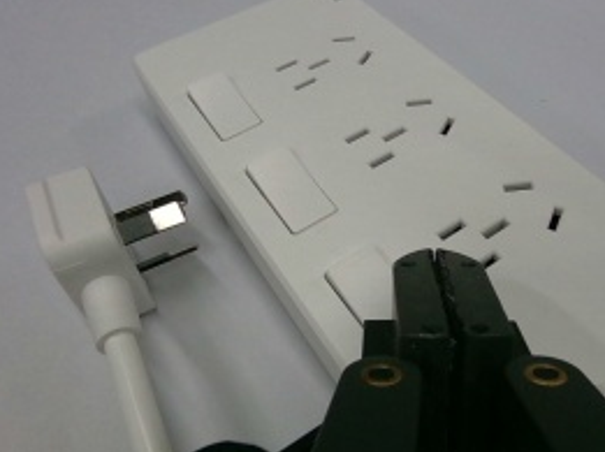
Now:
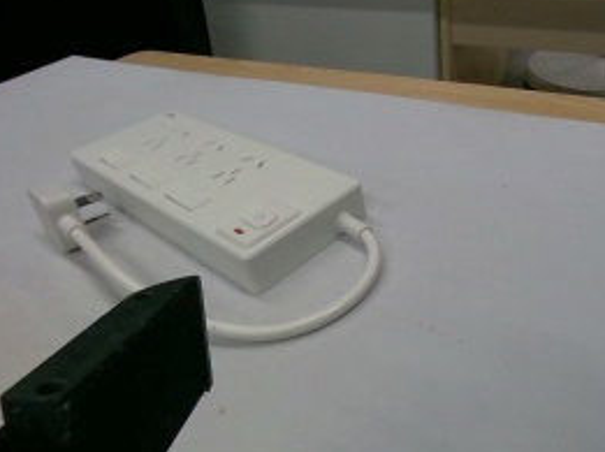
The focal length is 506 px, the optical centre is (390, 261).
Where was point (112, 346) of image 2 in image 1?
on the gripper
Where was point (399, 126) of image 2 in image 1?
out of view
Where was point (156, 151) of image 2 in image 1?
[302, 99]
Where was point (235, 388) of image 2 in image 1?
out of view
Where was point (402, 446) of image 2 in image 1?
out of view
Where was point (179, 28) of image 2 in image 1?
out of view
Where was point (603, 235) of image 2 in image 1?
out of view
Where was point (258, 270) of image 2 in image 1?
out of view
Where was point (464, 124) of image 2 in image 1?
out of view
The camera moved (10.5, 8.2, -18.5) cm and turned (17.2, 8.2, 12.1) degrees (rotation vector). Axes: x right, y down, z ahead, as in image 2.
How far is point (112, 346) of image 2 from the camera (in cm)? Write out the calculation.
Match in image 1: it moves with the camera, so can't triangulate
Depth ~ 6.8 cm
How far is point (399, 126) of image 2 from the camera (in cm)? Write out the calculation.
Match in image 1: out of view, so can't triangulate
Depth ~ 39.6 cm
